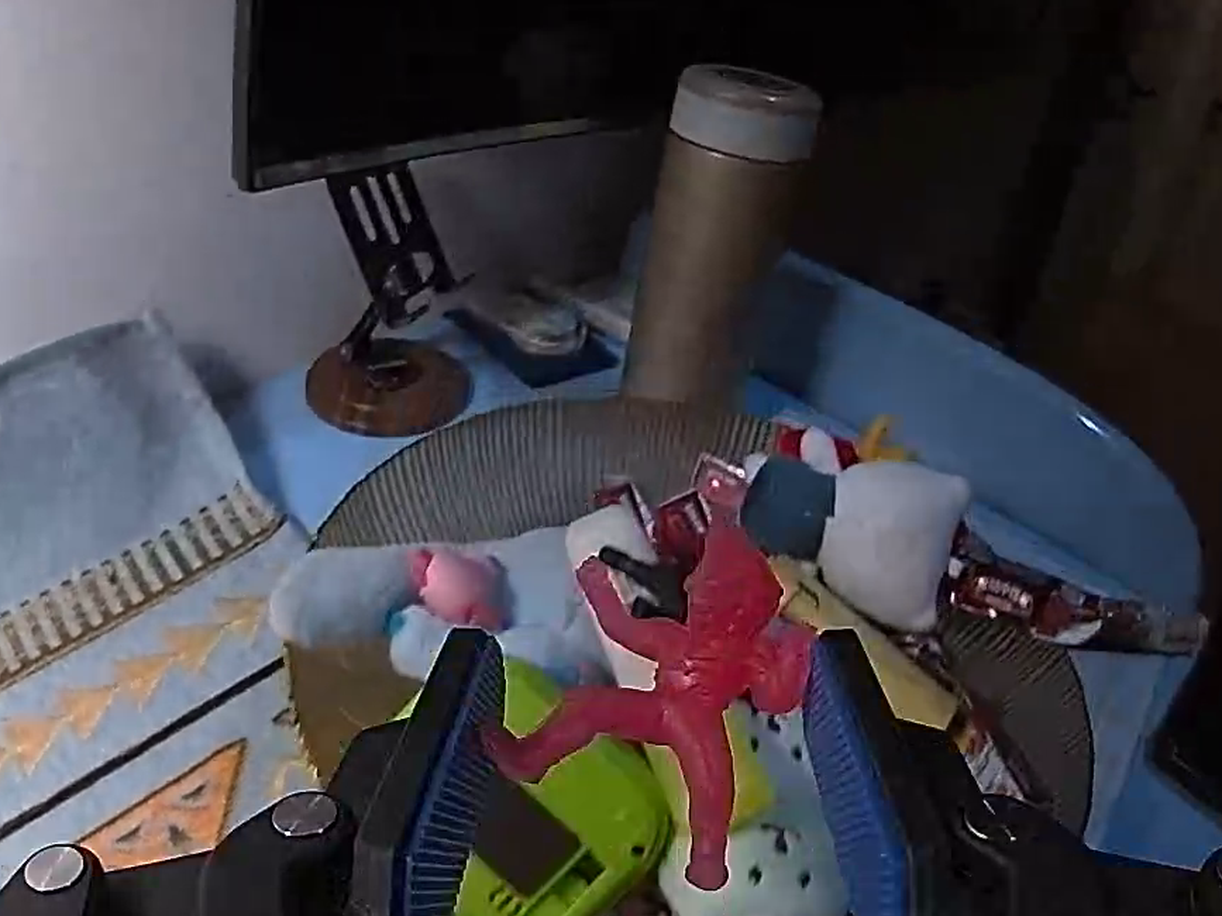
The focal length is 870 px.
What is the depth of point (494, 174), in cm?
51.3
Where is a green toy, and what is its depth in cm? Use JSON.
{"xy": [565, 842], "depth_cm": 18.5}
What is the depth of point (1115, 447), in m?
0.433
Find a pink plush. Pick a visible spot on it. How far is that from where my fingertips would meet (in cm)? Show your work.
Where the fingertips would meet: pixel (643, 654), depth ≈ 13.1 cm
Pink plush: pixel (455, 586), depth ≈ 24.2 cm
Ahead = object depth - fingertip depth = 24.2 - 13.1 = 11.1 cm
Right of the fingertips ≈ -5.4 cm
Down from the fingertips ≈ 1.0 cm
Total distance = sqrt(ahead^2 + right^2 + down^2) = sqrt(11.1^2 + (-5.4)^2 + 1.0^2) = 12.4 cm
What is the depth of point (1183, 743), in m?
0.329
